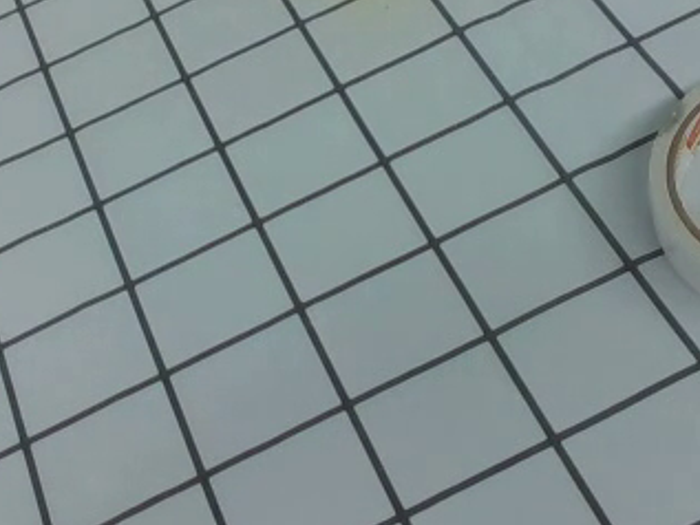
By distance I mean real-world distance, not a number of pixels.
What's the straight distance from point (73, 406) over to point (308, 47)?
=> 15.9 cm
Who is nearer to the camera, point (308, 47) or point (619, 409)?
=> point (619, 409)
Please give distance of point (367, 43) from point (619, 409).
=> 17.4 cm
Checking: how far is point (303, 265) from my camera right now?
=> 43.7 cm
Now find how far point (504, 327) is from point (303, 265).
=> 7.1 cm
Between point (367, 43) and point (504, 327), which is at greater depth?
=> point (367, 43)
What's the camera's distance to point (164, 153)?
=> 47.9 cm
